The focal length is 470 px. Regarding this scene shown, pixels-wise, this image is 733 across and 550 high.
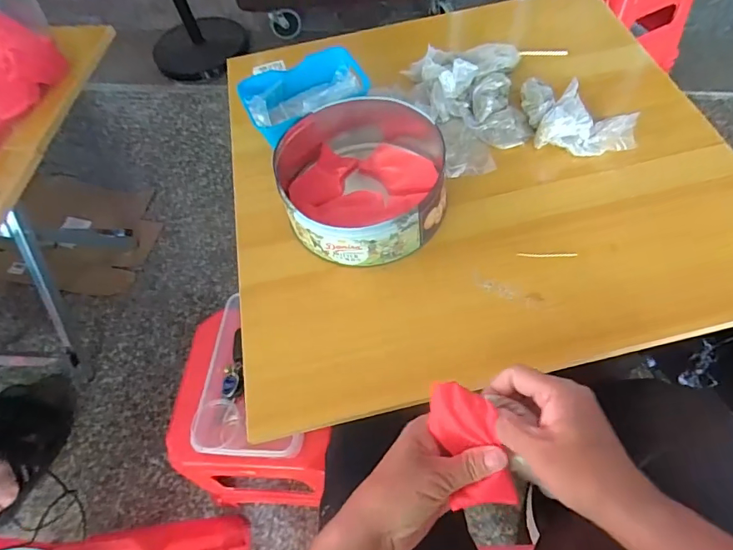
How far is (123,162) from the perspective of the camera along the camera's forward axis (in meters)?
1.429

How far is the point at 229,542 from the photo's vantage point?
2.630 feet

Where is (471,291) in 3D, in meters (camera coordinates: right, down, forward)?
(0.111, 0.017, 0.485)

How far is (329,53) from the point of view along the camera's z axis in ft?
2.038

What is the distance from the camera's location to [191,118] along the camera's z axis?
1.501m

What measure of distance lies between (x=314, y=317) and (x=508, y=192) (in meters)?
0.276

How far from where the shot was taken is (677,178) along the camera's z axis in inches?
20.67

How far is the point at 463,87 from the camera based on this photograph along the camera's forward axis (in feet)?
1.938

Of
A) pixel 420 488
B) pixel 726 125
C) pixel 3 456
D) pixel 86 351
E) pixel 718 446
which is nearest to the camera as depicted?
pixel 420 488

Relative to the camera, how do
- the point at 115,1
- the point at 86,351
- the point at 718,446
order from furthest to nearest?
the point at 115,1, the point at 86,351, the point at 718,446

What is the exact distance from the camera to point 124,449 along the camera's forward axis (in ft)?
3.259

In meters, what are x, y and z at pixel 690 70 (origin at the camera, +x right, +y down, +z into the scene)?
(1.014, -0.640, 1.409)

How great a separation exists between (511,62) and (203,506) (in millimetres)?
931

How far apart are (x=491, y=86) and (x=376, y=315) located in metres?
0.359

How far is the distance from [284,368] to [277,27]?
1469mm

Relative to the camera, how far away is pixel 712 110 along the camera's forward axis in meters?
1.294

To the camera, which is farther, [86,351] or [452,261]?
[86,351]

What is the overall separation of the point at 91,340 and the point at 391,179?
0.898 meters

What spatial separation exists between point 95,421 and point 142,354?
0.527 feet

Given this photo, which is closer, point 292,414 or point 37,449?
point 292,414

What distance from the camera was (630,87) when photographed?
632mm

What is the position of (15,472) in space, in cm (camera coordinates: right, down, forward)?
(-67.1, 38.0, 93.4)

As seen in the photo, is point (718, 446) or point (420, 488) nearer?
point (420, 488)
